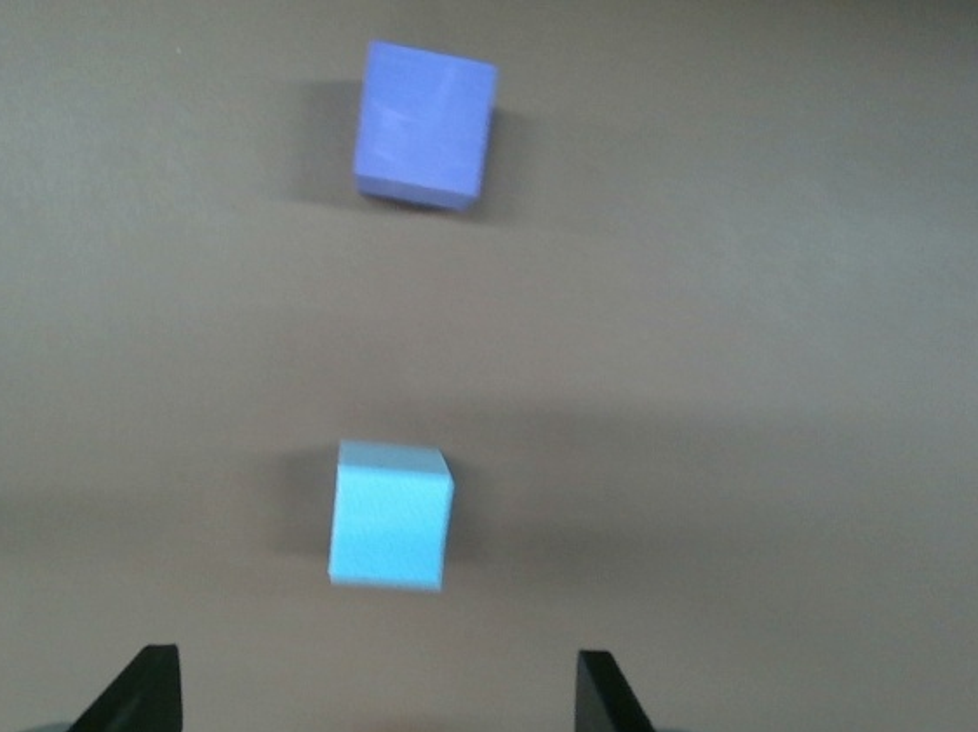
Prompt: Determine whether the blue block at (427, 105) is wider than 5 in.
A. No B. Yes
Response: A.

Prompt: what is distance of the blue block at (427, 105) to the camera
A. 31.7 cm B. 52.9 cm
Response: A.

